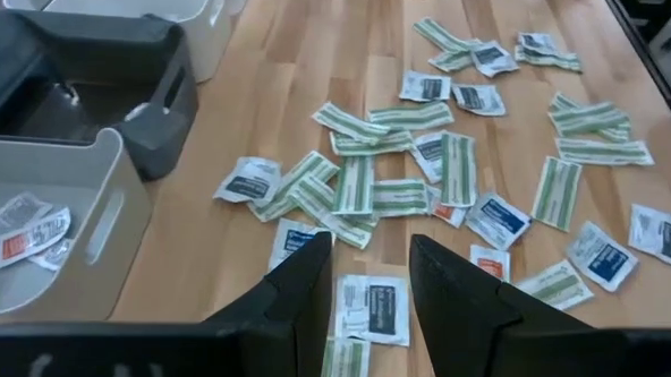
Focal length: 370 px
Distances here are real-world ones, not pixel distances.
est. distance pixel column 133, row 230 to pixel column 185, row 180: 6.9 centimetres.
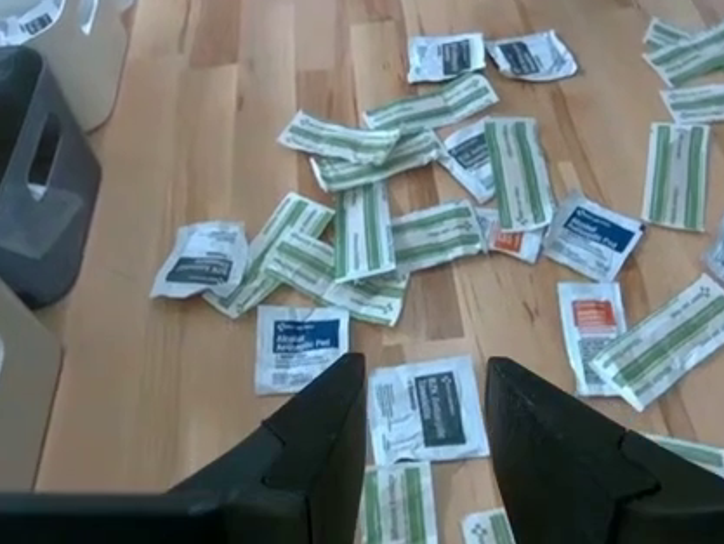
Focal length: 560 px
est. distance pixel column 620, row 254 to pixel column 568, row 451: 27.1 centimetres.
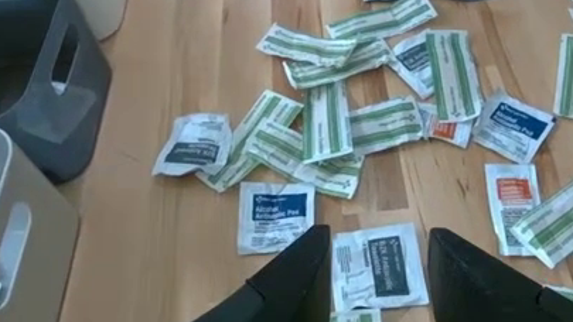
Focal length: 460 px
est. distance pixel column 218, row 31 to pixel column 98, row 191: 16.6 centimetres.
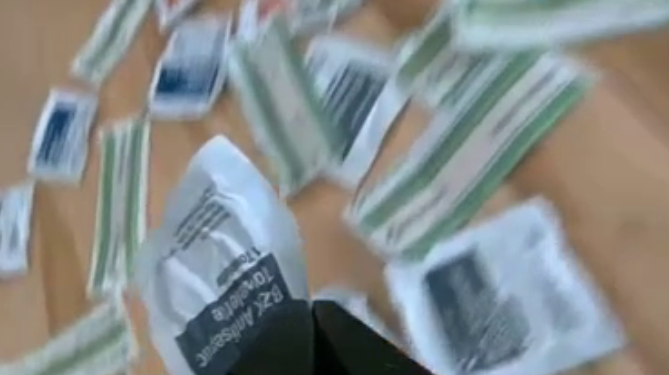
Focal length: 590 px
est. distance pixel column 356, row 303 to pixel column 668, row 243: 9.4 centimetres.
